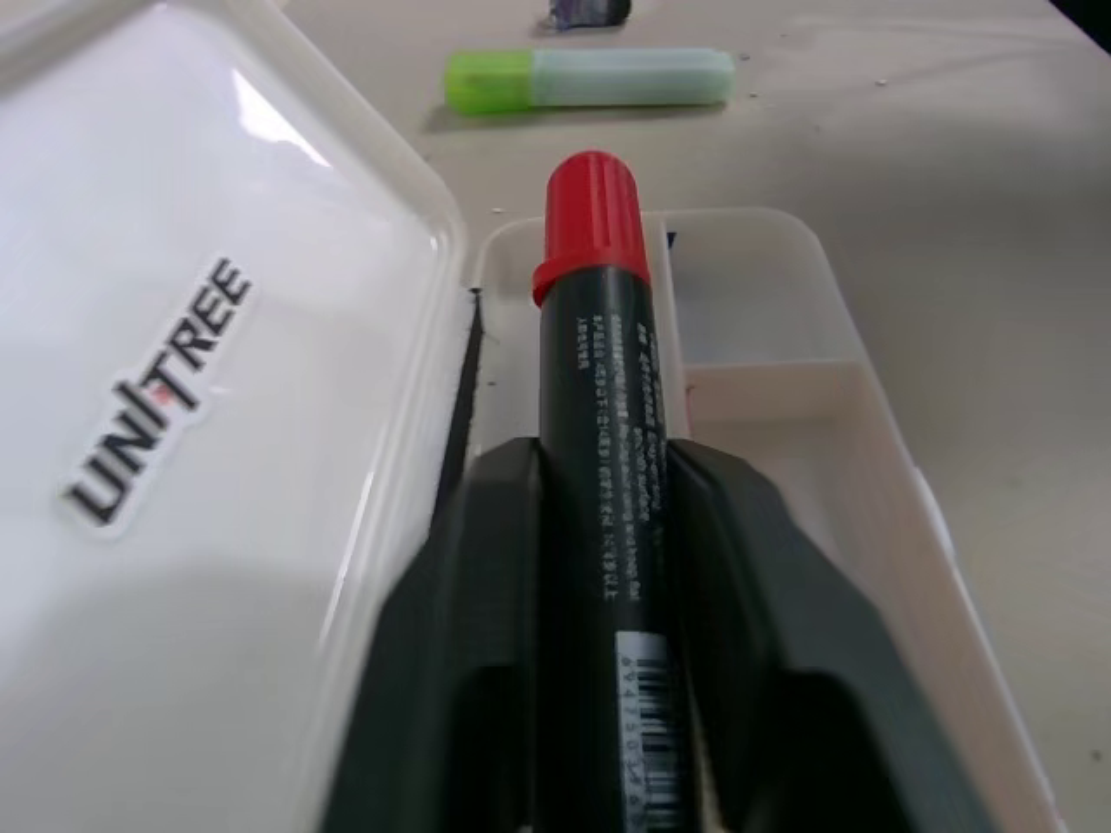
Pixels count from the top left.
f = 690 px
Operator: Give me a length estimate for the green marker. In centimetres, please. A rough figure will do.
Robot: 11
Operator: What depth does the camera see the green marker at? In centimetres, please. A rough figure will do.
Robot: 25
